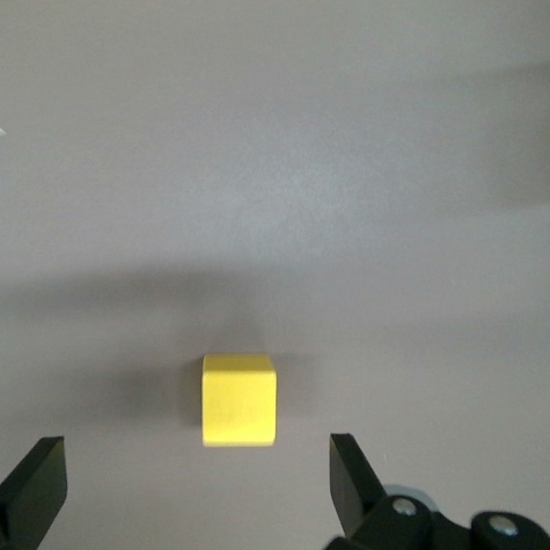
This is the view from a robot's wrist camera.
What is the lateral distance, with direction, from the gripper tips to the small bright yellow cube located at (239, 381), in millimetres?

right 20

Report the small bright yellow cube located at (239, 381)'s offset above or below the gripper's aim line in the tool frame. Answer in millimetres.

down 23

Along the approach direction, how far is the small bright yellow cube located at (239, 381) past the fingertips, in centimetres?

13.1

